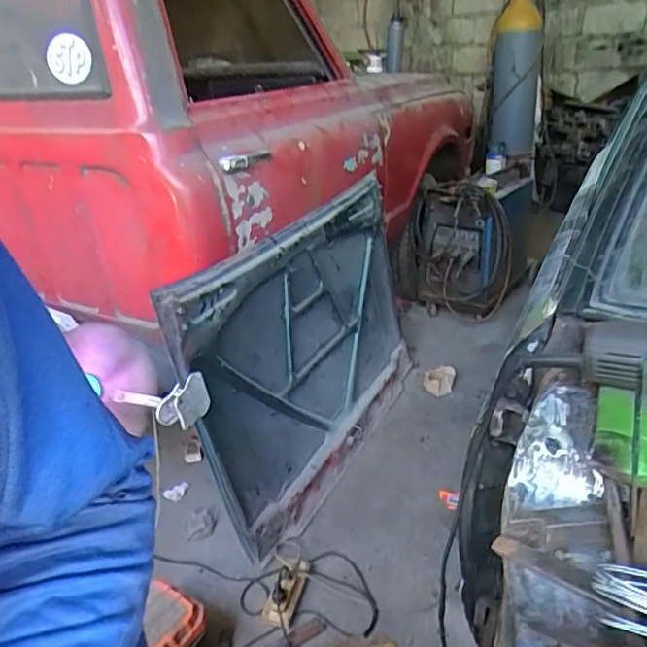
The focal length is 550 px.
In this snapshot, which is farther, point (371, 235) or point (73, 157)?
point (371, 235)

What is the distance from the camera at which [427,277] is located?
9.227 ft

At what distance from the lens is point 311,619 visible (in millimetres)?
1486

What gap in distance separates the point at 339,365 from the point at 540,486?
4.788ft

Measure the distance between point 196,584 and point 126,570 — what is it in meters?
1.511

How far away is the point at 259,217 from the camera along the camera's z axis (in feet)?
5.222

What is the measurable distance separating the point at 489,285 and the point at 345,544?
151.0 cm

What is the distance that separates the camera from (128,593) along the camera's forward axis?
29.8cm

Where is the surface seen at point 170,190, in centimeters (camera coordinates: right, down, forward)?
(-38.2, -33.1, 138.0)

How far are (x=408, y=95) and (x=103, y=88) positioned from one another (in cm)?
166.1

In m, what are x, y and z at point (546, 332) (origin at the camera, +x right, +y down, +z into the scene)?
(0.271, 0.011, 0.672)

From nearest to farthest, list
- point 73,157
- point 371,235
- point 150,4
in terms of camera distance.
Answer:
point 150,4
point 73,157
point 371,235

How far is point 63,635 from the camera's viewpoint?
261 mm

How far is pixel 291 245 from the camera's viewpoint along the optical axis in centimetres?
174.1

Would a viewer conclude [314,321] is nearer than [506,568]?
No

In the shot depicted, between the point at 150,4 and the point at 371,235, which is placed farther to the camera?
the point at 371,235

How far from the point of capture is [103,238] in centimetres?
157.4

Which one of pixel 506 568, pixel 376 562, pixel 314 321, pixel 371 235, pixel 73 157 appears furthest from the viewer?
pixel 371 235

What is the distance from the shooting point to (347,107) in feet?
6.773

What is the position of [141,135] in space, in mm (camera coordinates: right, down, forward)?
(-445, -460, 1349)

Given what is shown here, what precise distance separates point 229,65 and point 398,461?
173.5 centimetres

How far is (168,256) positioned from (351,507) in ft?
3.299

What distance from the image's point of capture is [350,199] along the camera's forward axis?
79.01 inches
